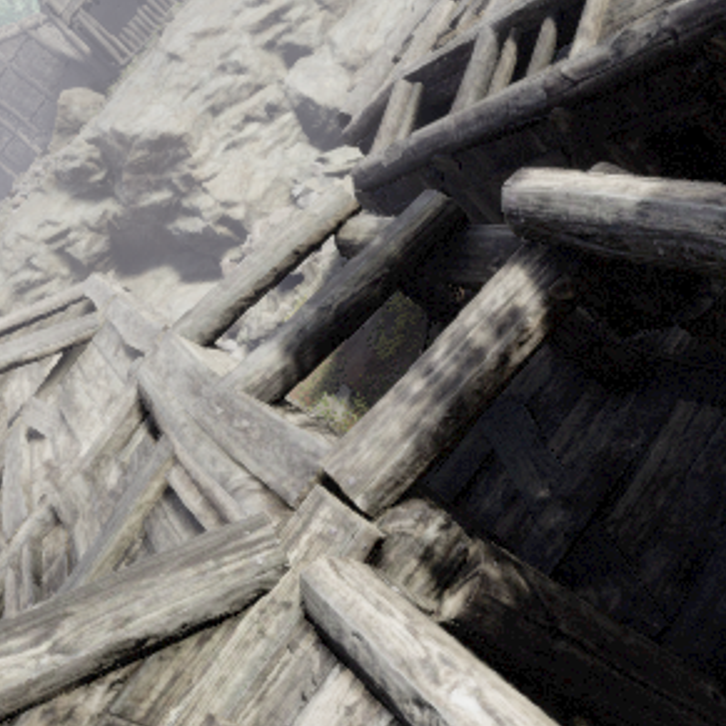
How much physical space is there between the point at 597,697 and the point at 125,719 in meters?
2.51

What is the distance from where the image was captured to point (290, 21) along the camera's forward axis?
79.4ft

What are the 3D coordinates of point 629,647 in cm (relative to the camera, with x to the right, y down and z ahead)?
(145, 156, 470)

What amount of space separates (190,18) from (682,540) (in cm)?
2386

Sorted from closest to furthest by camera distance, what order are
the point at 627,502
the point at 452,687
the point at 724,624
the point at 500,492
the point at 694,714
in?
1. the point at 452,687
2. the point at 694,714
3. the point at 724,624
4. the point at 627,502
5. the point at 500,492

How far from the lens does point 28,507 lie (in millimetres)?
8476

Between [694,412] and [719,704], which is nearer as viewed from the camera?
[719,704]

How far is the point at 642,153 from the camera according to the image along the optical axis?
32.4 feet

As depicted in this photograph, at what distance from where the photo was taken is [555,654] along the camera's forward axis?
442 cm

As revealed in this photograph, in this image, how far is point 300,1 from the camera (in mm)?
24318

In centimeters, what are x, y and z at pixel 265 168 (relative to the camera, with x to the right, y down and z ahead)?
(-300, -586, 2342)

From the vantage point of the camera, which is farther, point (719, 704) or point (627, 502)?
point (627, 502)

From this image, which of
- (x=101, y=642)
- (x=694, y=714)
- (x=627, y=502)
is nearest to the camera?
(x=101, y=642)

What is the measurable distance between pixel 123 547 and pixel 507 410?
4174mm

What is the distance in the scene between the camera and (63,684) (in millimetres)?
3602

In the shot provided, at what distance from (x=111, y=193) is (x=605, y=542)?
2190 cm

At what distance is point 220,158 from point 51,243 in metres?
6.62

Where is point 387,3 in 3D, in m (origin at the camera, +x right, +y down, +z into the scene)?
(0.63, -10.52, 22.99)

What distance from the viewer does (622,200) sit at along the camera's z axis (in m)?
3.86

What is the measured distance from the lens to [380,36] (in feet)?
73.2

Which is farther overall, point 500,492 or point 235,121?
point 235,121

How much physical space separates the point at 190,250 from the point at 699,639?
70.0 ft

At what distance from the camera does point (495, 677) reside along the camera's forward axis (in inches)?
128
